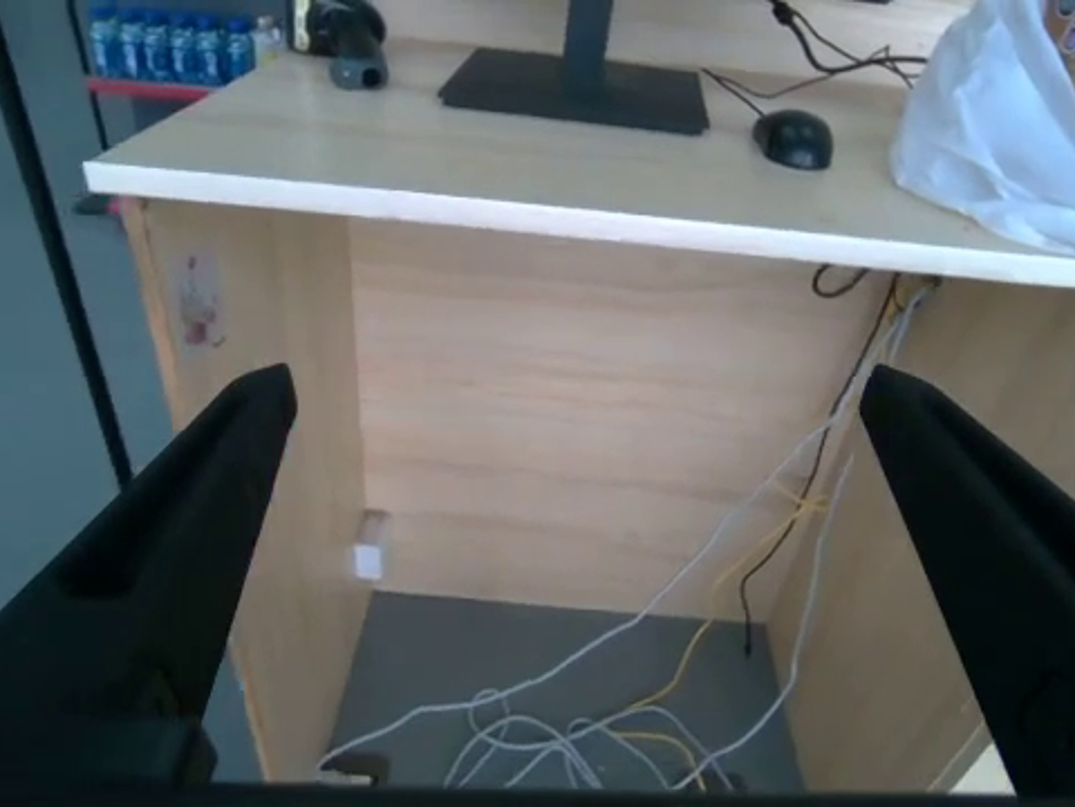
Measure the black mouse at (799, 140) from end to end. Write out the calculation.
Real size ≈ 5.6 cm
Endpoints: (755, 140), (832, 140)
Apparent size = 832 - 755 = 77 px
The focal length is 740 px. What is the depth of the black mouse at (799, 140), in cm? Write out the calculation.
Depth = focal length × real size / apparent size = 740 × 5.6 / 77 = 53.8 cm
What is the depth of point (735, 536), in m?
1.23
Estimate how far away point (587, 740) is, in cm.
118.7
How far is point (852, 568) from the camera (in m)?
1.05
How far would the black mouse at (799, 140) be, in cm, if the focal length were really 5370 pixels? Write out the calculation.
Depth = focal length × real size / apparent size = 5370 × 5.6 / 77 = 390.5 cm
